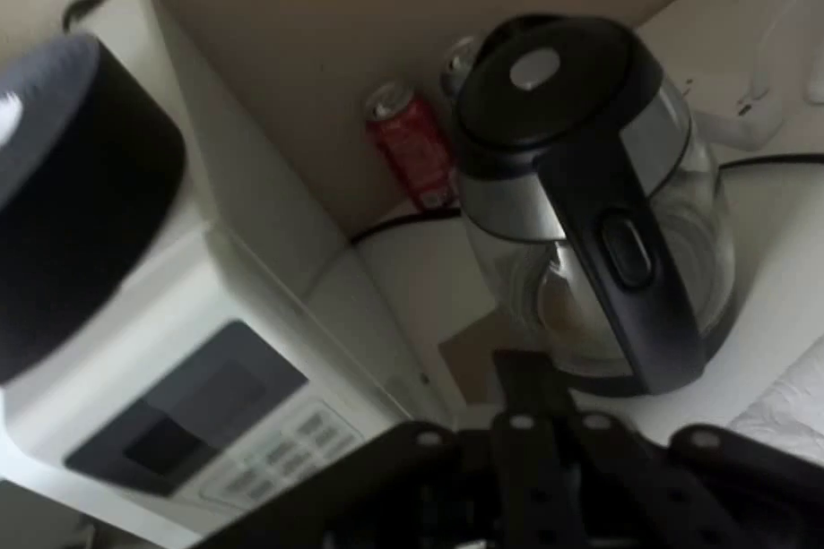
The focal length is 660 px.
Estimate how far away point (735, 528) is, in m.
0.090
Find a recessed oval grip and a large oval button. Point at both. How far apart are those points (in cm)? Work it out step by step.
Recessed oval grip: at (587, 177), depth: about 29.6 cm
Large oval button: at (623, 244), depth: about 30.0 cm
Gap in the image plane: about 3.5 cm
Depth gap = 30.0 - 29.6 = 0.4 cm
Total distance = sqrt(gap in the image plane^2 + depth gap^2) = sqrt(3.5^2 + 0.4^2) = 3.5 cm
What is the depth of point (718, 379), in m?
0.444
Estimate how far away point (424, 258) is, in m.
0.645
